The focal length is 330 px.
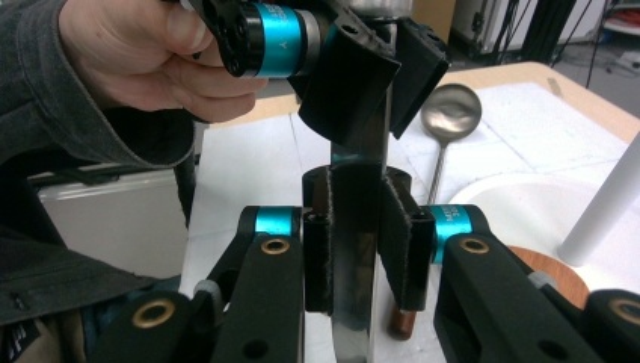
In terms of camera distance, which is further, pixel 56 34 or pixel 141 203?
pixel 141 203

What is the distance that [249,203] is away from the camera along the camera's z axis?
34.9 centimetres

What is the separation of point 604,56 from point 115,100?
9.184ft

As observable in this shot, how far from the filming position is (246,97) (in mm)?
184

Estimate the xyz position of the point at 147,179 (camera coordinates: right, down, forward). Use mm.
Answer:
(-767, -7, 1453)

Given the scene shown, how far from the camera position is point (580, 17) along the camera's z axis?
2.00 m

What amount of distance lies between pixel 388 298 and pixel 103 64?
0.799ft

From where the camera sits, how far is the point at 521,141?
398 millimetres

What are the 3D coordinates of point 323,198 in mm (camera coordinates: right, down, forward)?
(1, 5, 89)

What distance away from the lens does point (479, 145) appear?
396 millimetres

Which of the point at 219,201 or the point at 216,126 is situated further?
the point at 216,126

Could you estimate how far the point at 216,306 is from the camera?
0.07 meters

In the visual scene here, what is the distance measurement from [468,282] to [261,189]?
12.45 inches

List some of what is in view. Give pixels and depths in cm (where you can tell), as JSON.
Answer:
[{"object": "steel ladle", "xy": [452, 114], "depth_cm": 39.7}, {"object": "flat shaft", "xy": [355, 227], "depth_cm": 10.7}, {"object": "wooden disc", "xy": [554, 273]}]

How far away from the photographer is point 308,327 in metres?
0.25

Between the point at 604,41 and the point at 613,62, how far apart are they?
306 mm

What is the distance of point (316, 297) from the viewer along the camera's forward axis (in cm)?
8.4
